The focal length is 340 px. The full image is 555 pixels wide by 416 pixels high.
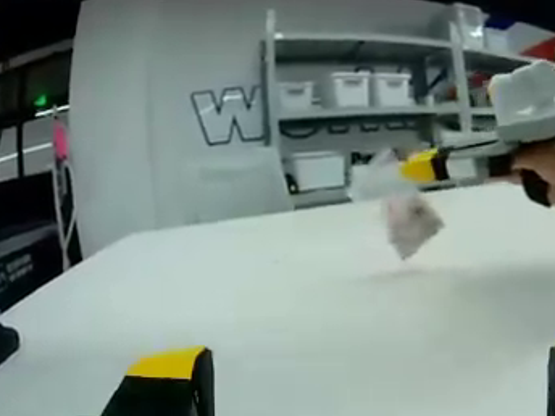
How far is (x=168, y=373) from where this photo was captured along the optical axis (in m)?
0.099

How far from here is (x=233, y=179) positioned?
1468mm

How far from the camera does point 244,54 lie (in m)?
2.943

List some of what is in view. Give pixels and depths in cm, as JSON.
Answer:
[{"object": "resealable bag", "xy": [408, 221], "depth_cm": 36.4}]

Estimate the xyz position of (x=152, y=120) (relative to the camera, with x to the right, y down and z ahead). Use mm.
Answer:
(-1140, -740, 2812)

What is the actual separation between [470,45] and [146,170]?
10.347ft

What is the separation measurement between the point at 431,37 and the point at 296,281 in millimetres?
3753

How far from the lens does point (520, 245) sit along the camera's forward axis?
0.414 m

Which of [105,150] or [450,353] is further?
[105,150]

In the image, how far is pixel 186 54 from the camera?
2843 millimetres

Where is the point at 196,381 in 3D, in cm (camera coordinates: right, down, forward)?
(-3.0, 5.5, 10.0)

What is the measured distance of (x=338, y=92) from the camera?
7.756 feet

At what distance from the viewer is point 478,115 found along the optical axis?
8.937 ft

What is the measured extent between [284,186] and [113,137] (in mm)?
1916

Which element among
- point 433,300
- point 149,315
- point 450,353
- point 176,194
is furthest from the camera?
point 176,194

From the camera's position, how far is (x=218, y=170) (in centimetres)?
145.9

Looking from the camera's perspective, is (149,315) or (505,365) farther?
(149,315)

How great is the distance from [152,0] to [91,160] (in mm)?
1527
